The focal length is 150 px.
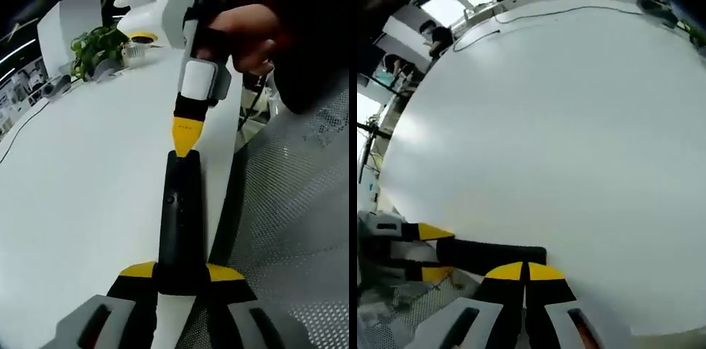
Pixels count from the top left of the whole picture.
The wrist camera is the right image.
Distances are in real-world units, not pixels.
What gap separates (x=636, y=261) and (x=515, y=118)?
0.209 meters

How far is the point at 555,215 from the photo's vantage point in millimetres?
138

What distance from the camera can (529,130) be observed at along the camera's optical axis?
17.5 cm

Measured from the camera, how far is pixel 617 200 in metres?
0.120

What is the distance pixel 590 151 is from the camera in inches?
5.59

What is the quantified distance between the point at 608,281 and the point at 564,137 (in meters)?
0.148

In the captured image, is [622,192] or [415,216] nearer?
[622,192]

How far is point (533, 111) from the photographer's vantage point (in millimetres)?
181

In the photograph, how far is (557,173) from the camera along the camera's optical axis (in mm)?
148

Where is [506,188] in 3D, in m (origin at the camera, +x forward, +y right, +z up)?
(0.165, -0.027, -0.015)

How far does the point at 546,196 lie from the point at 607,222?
6.3 cm

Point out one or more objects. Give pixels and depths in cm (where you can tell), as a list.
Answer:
- person (439, 36)
- remote (486, 255): 13.1 cm

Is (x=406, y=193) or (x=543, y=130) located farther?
(x=406, y=193)

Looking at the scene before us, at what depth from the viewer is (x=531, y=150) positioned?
16.7 centimetres

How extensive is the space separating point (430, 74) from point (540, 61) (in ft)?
2.063

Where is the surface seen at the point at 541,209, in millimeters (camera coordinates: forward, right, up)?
(144, 10, -34)

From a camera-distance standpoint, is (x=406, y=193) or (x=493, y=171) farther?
(x=406, y=193)

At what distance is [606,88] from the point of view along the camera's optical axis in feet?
0.504
